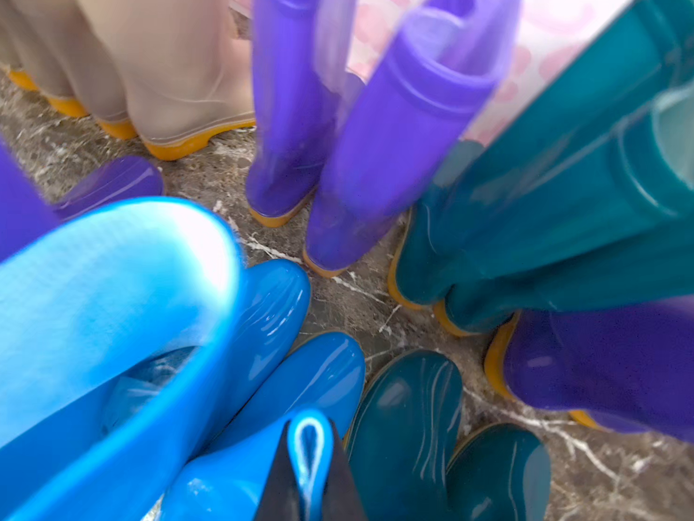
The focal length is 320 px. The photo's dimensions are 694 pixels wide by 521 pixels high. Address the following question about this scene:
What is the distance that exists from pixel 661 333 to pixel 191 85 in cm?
42.5

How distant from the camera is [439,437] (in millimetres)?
295

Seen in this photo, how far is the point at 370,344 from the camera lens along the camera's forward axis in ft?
1.186

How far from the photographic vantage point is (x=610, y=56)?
8.36 inches

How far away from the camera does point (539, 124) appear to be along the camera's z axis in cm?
24.9

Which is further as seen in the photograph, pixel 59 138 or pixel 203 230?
pixel 59 138

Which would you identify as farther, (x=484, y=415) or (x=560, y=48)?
(x=560, y=48)

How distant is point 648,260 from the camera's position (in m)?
0.181

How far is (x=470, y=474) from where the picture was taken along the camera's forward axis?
31.0 cm

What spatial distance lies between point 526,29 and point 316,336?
1.353ft

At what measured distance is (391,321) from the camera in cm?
37.7

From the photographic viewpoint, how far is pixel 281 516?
2.38 inches

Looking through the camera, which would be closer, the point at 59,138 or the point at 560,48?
the point at 59,138

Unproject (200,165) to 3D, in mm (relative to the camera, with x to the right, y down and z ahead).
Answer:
(-186, -111, 374)

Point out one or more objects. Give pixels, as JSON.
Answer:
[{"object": "gripped blue boot", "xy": [218, 502]}]

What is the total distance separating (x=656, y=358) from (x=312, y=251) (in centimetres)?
26.8

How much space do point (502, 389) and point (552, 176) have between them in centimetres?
26.1

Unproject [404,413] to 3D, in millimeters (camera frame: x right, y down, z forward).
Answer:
(50, 129, 299)
